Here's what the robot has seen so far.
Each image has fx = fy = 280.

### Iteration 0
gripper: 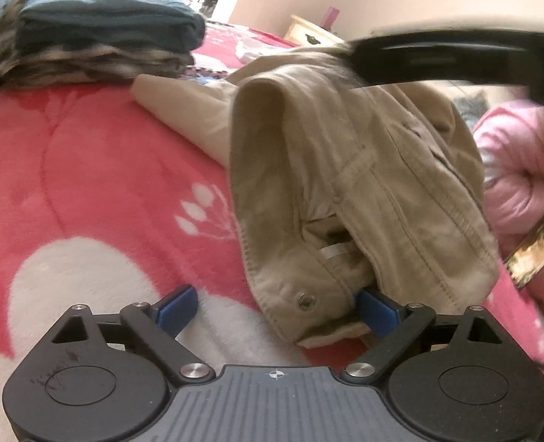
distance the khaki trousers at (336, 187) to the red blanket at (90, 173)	17.2 cm.
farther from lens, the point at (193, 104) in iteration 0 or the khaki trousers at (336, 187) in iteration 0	The point at (193, 104) in iteration 0.

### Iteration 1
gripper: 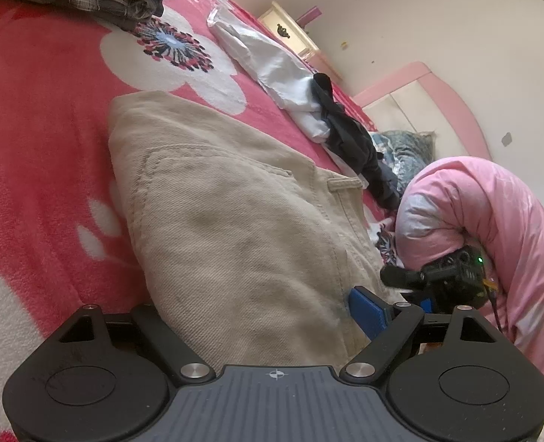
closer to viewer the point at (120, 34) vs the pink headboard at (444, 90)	The point at (120, 34).
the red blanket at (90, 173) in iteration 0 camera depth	17.2 cm.
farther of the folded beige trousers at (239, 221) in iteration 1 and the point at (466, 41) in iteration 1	The point at (466, 41) in iteration 1.
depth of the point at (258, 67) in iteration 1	43.5 cm.
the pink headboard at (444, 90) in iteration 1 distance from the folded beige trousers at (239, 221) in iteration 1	161.2 cm.
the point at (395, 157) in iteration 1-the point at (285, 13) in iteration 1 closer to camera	The point at (395, 157) in iteration 1.
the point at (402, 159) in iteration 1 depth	108.3 cm.
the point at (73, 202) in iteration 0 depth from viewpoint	15.1 cm.
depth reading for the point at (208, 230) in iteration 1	11.7 cm.
